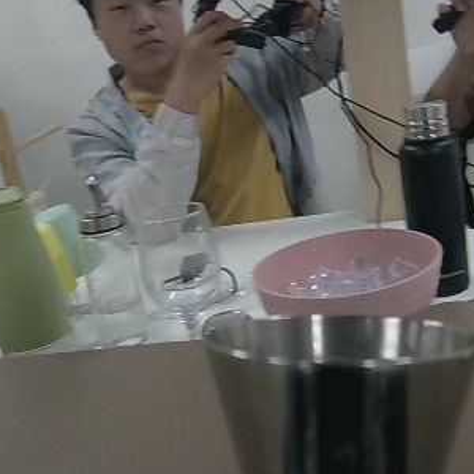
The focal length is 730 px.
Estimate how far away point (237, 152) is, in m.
1.434
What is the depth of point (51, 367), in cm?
62.5
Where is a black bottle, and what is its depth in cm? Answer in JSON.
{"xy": [430, 150], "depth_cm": 82.8}
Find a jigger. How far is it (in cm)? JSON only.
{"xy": [343, 406], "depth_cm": 11.1}
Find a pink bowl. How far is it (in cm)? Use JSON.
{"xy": [289, 264], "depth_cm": 83.5}
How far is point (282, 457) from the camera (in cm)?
11.3
